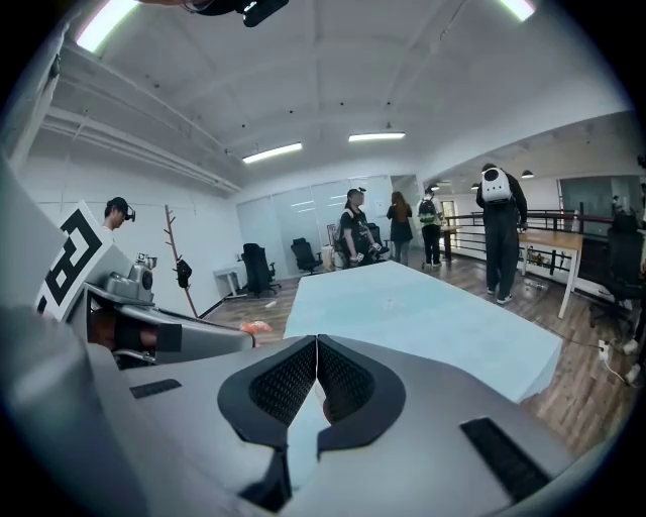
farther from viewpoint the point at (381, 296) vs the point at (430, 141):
The point at (430, 141).
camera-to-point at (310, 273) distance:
3.91 metres.
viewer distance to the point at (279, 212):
3.69 metres.
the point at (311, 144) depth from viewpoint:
3.39 metres.
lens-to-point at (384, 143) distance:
3.40 metres.
